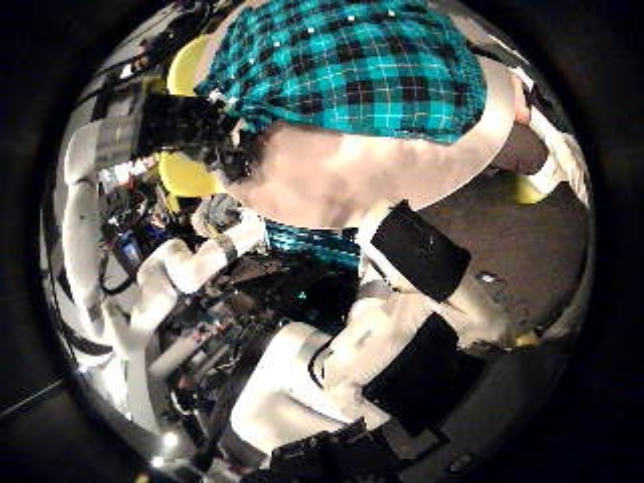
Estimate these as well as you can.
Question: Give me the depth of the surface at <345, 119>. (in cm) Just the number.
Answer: 19.3

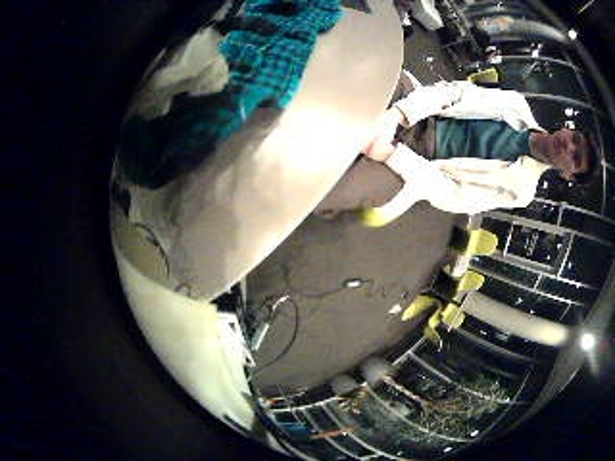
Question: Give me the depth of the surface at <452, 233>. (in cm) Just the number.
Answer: 236.0

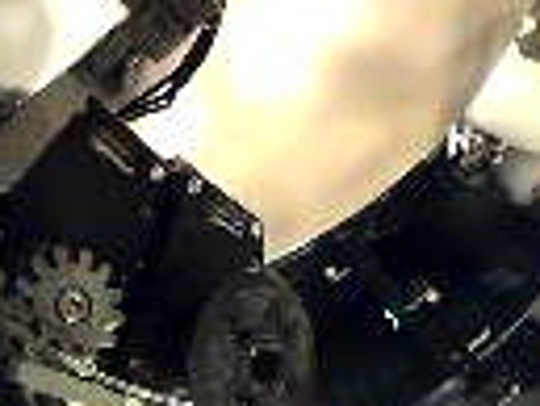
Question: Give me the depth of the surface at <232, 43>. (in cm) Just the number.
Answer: 10.5

